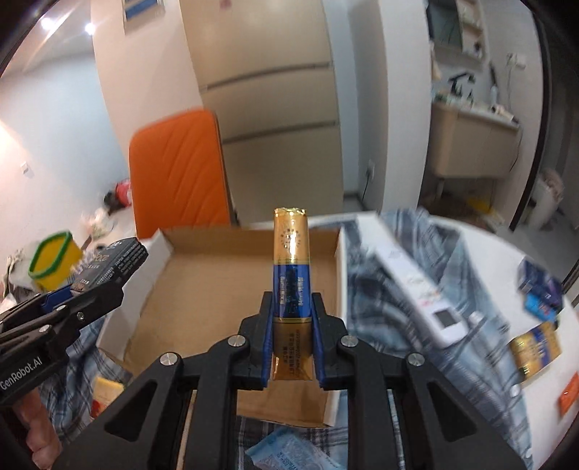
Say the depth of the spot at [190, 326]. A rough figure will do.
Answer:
21 centimetres
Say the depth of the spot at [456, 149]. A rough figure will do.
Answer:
87 centimetres
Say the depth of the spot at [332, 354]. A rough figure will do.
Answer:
7 centimetres
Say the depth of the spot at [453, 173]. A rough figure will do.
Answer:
99 centimetres
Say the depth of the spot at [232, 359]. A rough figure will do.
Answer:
7 centimetres
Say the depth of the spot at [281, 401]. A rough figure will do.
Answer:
15 centimetres
